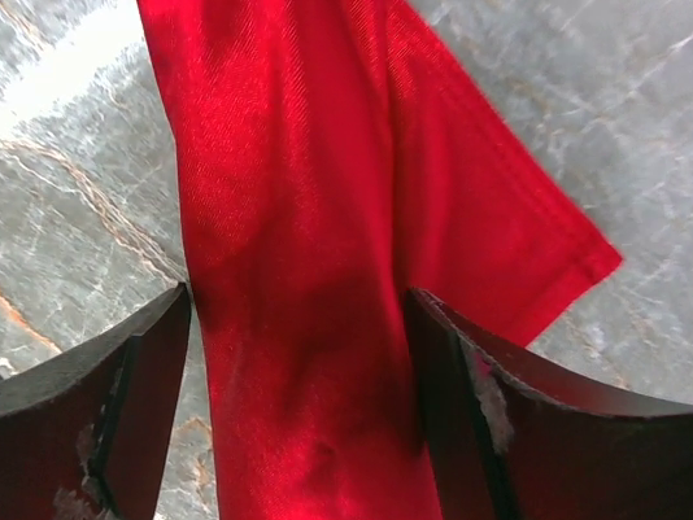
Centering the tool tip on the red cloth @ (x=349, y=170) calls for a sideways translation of 0.015 meters to the right.
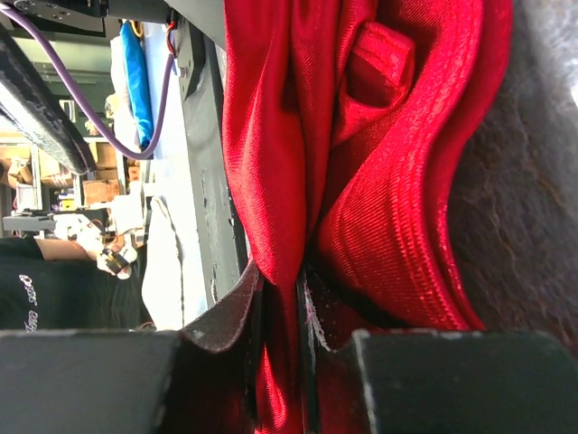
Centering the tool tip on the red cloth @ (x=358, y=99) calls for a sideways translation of 0.022 meters to the right.
